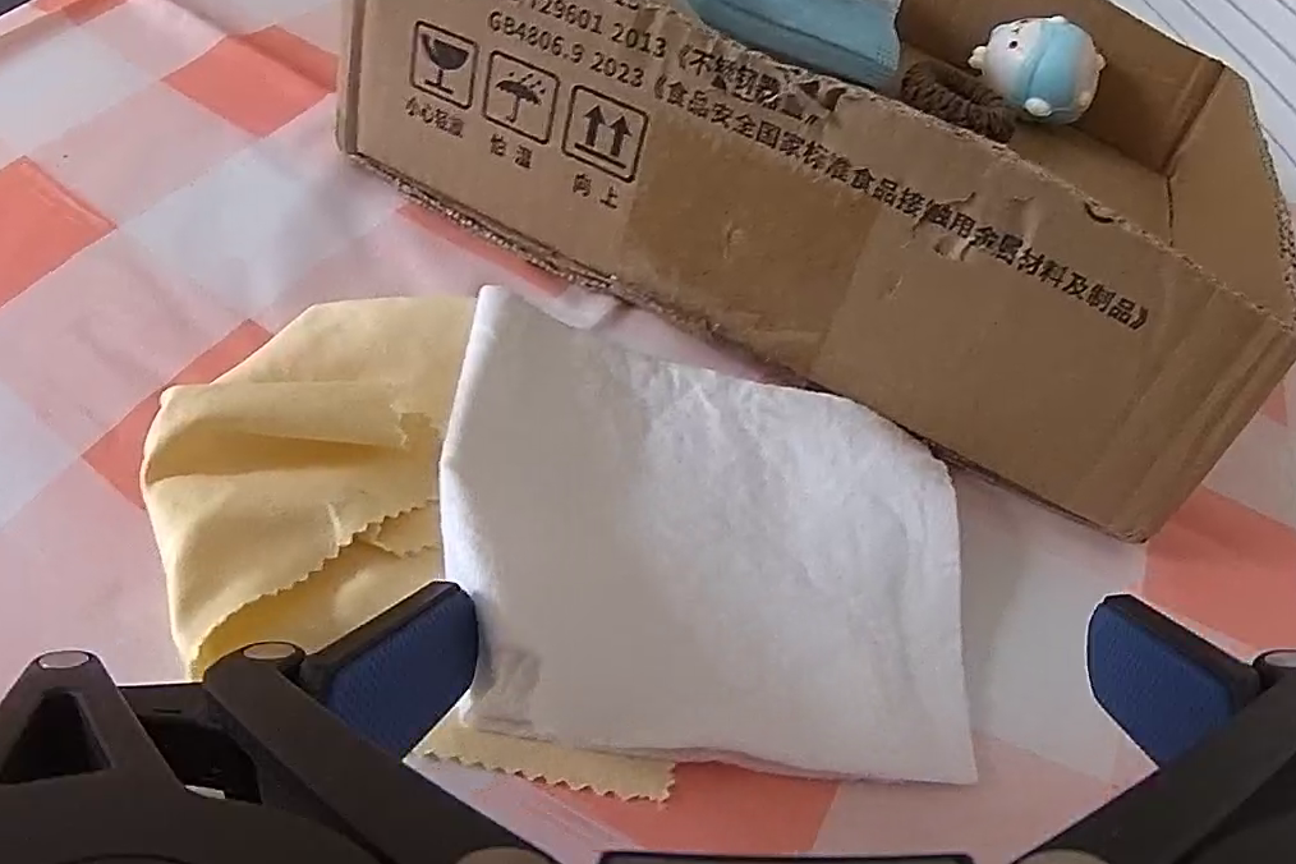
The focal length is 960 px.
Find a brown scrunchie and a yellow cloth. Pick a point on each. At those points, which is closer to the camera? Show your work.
Brown scrunchie: pixel (948, 91), depth ≈ 34.1 cm
Yellow cloth: pixel (289, 478), depth ≈ 16.4 cm
Compare the depths: 16.4 < 34.1
Answer: yellow cloth
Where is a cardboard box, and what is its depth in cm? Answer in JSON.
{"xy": [1076, 311], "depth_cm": 19.8}
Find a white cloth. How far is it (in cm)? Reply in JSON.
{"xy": [701, 564], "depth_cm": 18.3}
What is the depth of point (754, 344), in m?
0.234
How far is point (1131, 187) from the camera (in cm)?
38.1
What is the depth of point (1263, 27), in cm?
56.2
